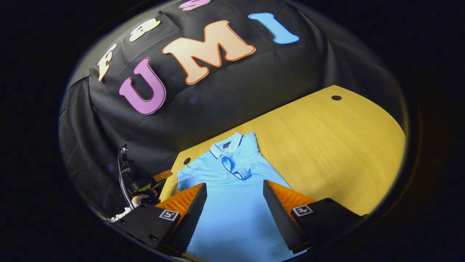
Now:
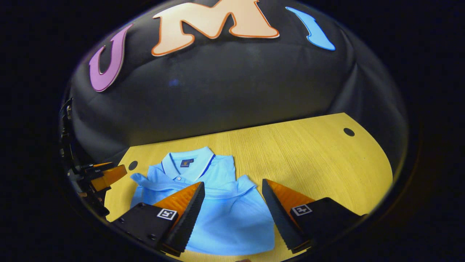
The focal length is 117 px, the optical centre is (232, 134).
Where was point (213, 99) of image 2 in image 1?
[233, 102]
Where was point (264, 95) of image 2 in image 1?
[263, 92]
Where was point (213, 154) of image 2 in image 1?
[242, 135]
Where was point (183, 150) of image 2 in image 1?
[222, 139]
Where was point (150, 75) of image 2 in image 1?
[188, 96]
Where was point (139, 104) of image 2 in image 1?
[185, 115]
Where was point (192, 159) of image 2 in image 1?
[229, 142]
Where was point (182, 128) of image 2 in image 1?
[219, 126]
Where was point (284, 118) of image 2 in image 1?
[284, 103]
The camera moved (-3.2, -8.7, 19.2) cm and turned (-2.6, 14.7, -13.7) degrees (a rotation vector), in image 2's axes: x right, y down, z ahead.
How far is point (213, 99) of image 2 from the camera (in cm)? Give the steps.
Same point in image 1: (233, 102)
Lens distortion: too large to triangulate
Estimated depth ≈ 32.2 cm
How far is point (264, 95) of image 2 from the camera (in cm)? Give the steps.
Same point in image 1: (263, 92)
Lens distortion: too large to triangulate
Estimated depth ≈ 33.2 cm
